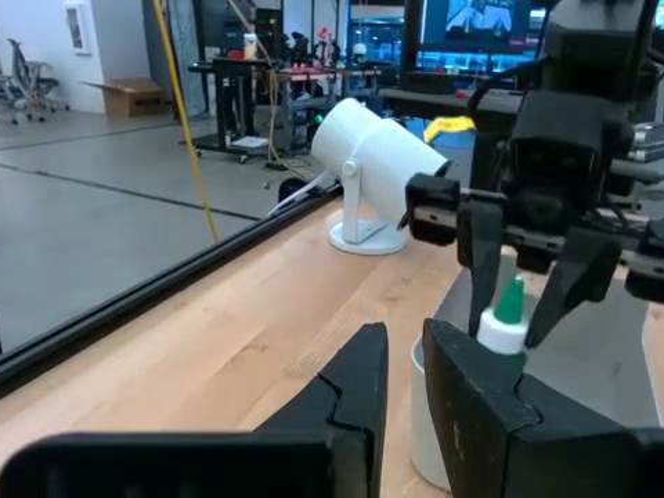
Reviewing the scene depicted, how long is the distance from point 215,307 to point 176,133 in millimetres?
4959

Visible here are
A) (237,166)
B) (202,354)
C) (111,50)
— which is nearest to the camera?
(202,354)

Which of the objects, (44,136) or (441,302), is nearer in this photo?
(441,302)

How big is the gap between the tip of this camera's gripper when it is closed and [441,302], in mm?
201

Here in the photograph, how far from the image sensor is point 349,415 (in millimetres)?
61

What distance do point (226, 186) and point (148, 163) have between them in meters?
0.99

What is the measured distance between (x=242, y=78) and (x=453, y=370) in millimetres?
3962

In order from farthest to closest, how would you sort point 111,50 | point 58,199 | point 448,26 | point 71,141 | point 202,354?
point 111,50, point 71,141, point 58,199, point 448,26, point 202,354

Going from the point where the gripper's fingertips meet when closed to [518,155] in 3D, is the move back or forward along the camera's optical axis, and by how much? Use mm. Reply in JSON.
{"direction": "forward", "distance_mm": 153}

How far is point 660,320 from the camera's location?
17.32 inches

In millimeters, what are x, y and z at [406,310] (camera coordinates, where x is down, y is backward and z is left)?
(62, -447, -75)

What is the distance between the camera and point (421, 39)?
1172mm

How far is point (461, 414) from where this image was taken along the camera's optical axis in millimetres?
76

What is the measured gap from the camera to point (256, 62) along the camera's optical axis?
3594 millimetres

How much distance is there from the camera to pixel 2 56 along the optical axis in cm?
503.7

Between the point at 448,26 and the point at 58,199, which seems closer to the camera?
the point at 448,26

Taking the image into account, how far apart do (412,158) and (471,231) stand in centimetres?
26.4

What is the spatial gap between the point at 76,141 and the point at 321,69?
2.55m

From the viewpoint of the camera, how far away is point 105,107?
525.9 cm

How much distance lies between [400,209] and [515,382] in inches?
18.58

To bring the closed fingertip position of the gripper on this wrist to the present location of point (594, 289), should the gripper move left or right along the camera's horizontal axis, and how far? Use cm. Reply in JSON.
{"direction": "right", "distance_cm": 13.9}

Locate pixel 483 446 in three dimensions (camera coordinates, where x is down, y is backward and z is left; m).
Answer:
(0.030, -0.066, -0.023)

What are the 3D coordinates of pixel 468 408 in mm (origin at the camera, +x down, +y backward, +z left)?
(26, -72, -22)

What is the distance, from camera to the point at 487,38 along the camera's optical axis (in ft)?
4.13

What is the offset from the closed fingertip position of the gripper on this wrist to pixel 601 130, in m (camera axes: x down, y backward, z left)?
(-0.086, -0.130, -0.132)

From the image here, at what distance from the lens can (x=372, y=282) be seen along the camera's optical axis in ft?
1.64

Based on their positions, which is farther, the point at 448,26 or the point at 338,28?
the point at 338,28
